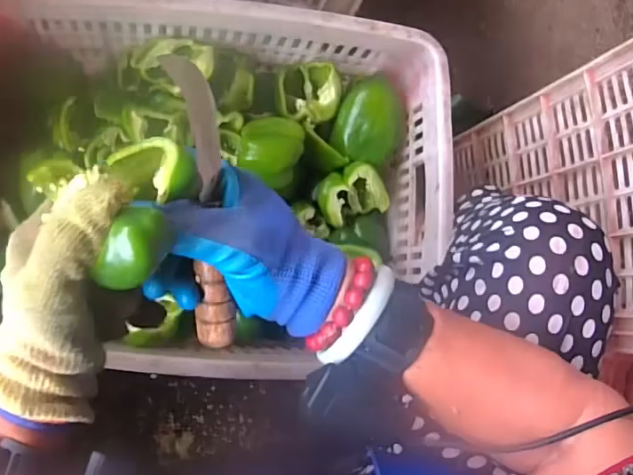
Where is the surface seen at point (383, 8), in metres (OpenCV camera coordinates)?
(0.135, -0.401, 0.914)

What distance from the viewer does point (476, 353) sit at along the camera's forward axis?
0.32 m

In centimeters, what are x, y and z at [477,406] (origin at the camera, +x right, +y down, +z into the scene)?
(10.4, 10.4, 32.0)

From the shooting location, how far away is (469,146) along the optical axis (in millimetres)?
755

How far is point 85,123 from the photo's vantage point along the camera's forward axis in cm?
51.1

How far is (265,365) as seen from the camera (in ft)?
1.59

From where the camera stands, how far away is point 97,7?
474 mm

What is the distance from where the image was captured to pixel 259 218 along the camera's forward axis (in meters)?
0.30

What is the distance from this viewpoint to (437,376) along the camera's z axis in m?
0.32

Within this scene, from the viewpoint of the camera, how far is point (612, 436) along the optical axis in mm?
291

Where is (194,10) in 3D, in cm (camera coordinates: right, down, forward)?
(-11.5, -22.6, 50.0)

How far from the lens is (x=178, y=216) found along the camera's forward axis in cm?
27.9
